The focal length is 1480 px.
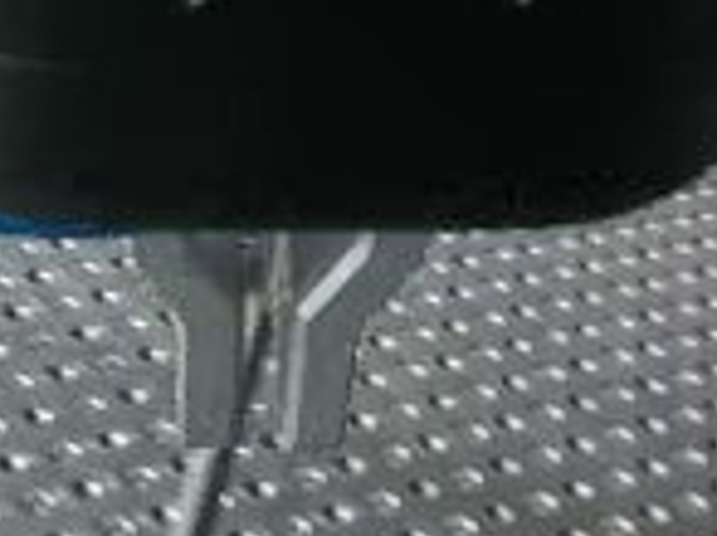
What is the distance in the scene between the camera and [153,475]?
1.201 feet

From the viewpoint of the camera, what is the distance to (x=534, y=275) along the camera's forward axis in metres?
0.50

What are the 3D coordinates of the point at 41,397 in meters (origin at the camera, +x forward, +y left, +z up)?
(0.377, 0.082, -0.033)

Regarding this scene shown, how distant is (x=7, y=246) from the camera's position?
1.408ft

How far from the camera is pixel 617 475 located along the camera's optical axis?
0.42 metres

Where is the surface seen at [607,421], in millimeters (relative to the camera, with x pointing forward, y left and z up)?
(438, -71, -44)

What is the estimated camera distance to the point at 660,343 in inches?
18.95

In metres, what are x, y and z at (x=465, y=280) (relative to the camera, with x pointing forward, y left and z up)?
(0.483, -0.034, -0.004)

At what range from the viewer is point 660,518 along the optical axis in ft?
1.35

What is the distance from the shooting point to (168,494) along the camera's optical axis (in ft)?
1.18

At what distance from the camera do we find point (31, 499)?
1.144 feet

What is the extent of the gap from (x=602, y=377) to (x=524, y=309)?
0.04 metres

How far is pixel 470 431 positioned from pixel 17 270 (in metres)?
0.14

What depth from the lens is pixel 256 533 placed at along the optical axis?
360 mm

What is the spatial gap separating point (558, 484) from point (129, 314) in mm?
127
